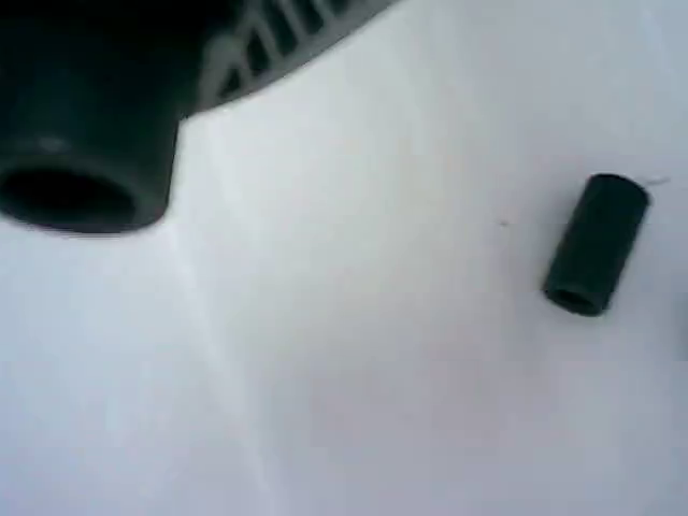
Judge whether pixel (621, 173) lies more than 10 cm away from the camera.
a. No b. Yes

b. Yes

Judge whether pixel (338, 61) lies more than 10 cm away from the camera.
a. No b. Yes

b. Yes

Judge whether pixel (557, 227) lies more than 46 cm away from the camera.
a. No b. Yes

a. No

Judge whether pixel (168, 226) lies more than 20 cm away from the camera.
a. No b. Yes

b. Yes

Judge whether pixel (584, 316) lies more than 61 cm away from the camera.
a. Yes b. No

b. No

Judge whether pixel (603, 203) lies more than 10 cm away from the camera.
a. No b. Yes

b. Yes

